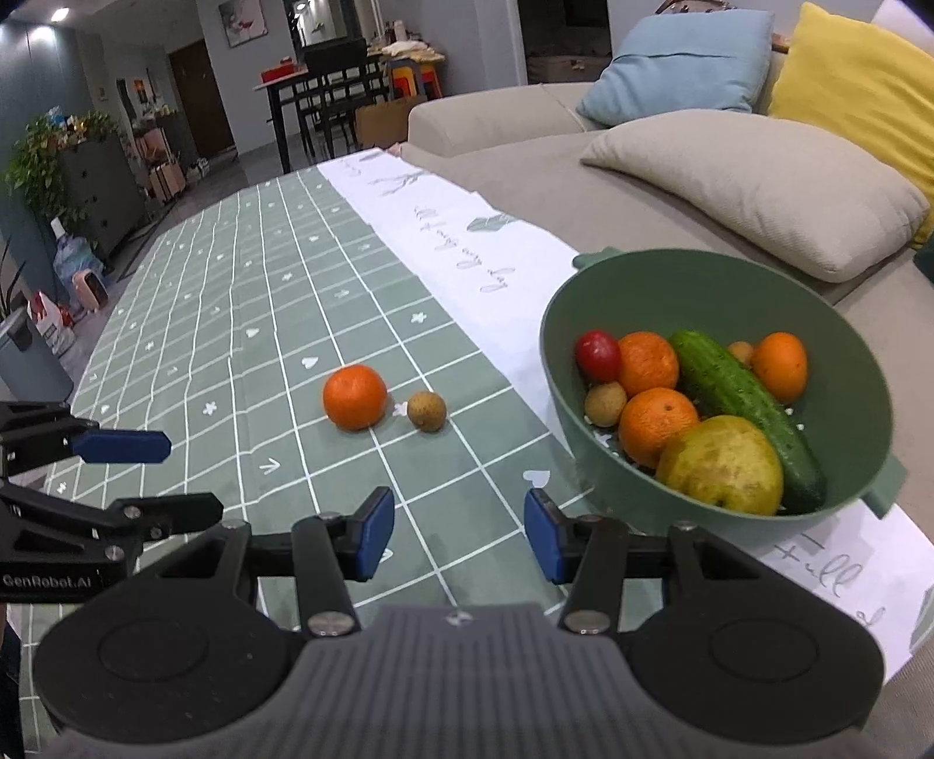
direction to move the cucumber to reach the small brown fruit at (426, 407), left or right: left
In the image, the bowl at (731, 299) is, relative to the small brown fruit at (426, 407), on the right.
